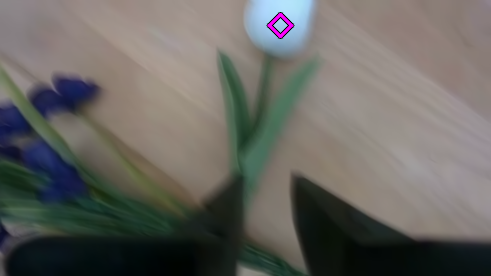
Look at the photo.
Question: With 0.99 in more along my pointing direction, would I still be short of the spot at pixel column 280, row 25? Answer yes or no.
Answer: Yes

